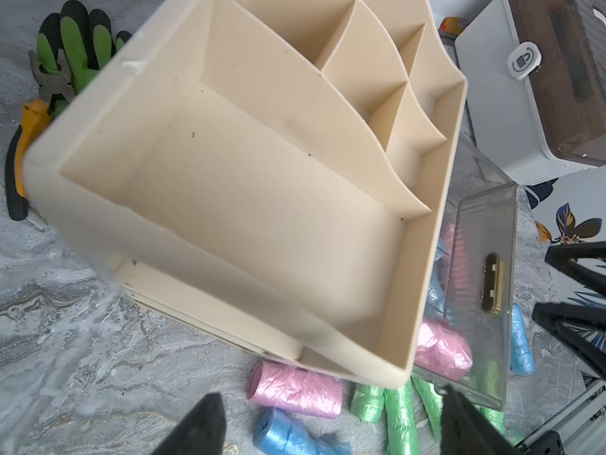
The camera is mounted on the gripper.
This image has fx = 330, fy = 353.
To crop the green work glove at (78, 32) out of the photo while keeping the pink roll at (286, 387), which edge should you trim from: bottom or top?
Top.
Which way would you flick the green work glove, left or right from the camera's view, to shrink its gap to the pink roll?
Right.
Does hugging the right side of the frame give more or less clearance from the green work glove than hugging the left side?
More.
